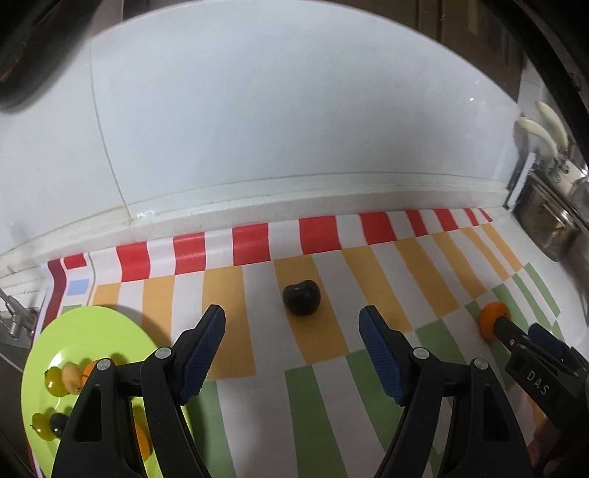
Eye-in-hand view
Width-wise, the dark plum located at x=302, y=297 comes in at 3.0 cm.
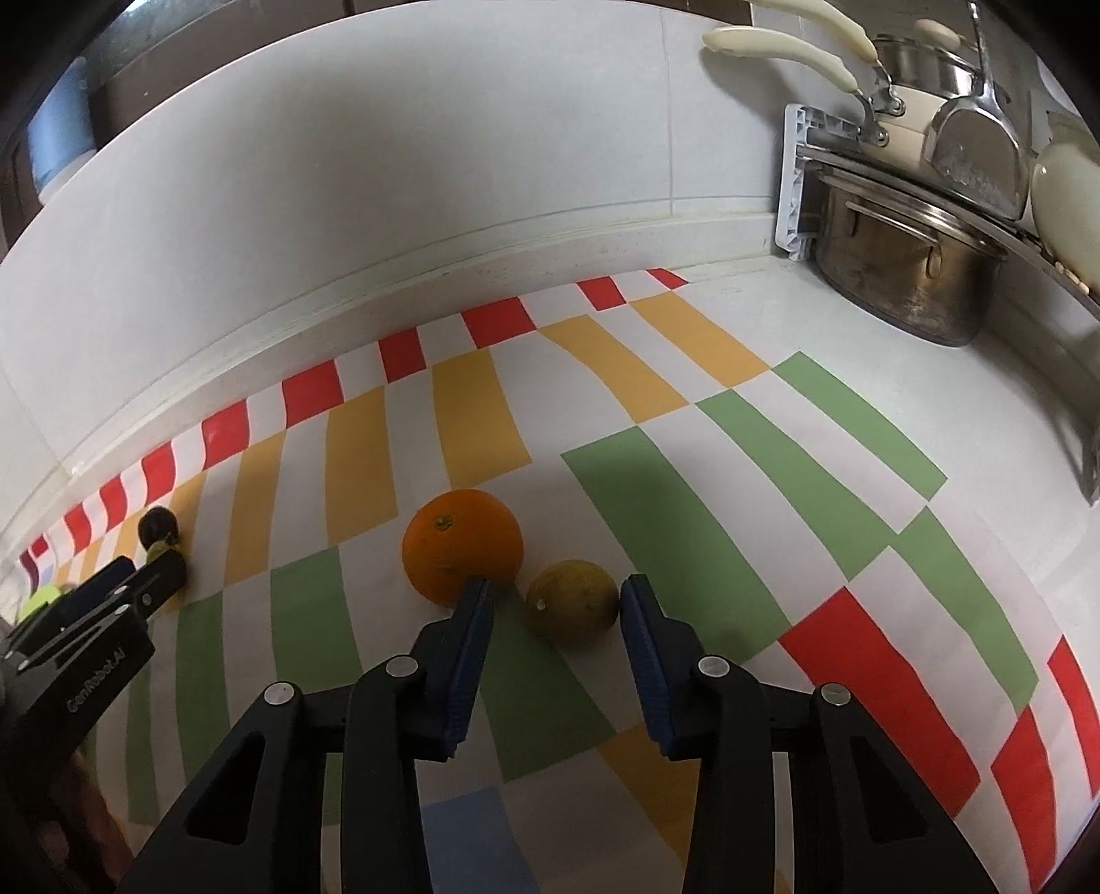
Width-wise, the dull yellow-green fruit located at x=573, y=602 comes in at 2.9 cm.
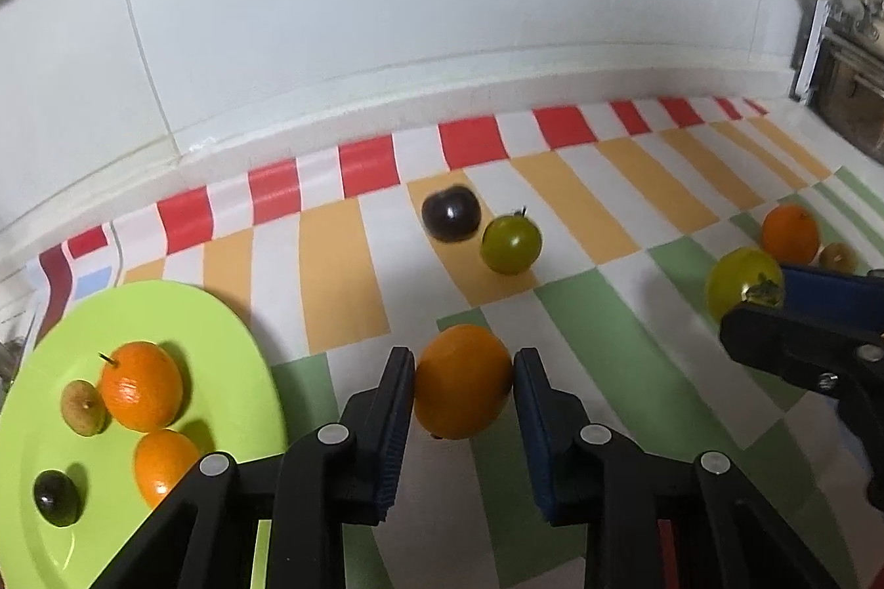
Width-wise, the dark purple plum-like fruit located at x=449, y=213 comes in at 3.1 cm.
